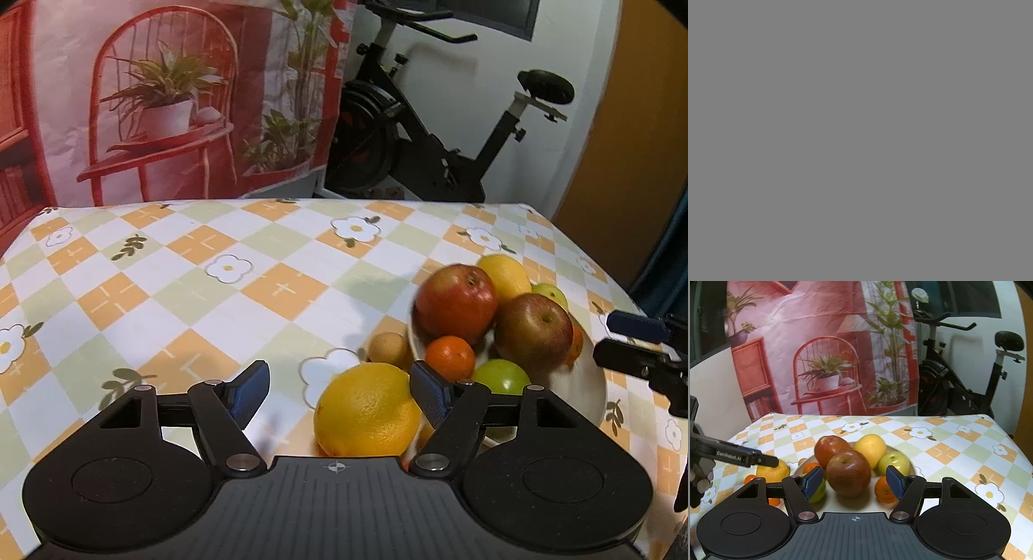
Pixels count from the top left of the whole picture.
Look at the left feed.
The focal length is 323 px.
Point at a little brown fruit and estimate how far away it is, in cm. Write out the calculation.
Pixel: (389, 349)
Endpoints: (369, 343), (412, 355)
Size in the image = sqrt((412 - 369)^2 + (355 - 343)^2) = 45 px
Actual size ≈ 3.1 cm
Distance = focal length * actual size / size in the image = 323 * 3.1 / 45 = 22.3 cm
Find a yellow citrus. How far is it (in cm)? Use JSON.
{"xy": [505, 276], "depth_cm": 24.2}
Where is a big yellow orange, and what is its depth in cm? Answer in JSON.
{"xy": [368, 409], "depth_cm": 14.1}
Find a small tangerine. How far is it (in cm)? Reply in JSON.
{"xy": [450, 356], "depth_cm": 19.8}
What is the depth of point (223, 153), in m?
0.80
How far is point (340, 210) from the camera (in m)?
0.39
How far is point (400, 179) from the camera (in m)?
1.26
